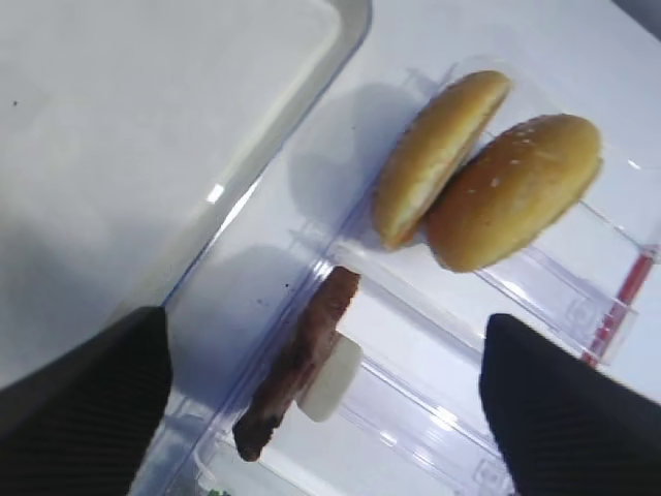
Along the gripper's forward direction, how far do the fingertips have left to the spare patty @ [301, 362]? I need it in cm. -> around 5.5 centimetres
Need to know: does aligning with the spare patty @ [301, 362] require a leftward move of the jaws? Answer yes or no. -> yes
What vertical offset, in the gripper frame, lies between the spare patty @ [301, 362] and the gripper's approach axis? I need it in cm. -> 4.8 centimetres down
